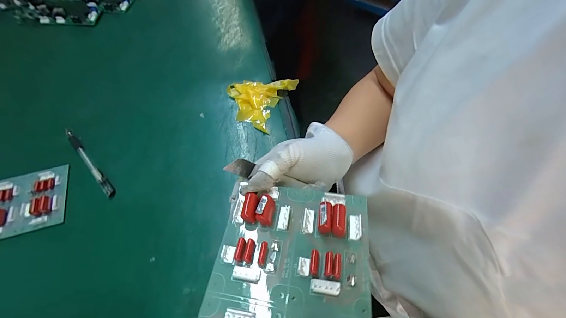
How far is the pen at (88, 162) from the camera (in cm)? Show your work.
Edge pixels: (66, 128), (113, 196)
Physical size across the view ≈ 13.0 cm
Size in pixels = √((113 - 66)² + (196 - 128)²) = 83 px
Focal length ≈ 250 px
Distance = focal length · physical size / size in pixels = 250 · 13.0 / 83 = 39.2 cm
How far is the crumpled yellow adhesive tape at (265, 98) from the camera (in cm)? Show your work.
Edge pixels: (227, 88), (295, 88)
Physical size across the view ≈ 12.3 cm
Size in pixels = 295 - 227 = 68 px
Distance = focal length · physical size / size in pixels = 250 · 12.3 / 68 = 45.2 cm
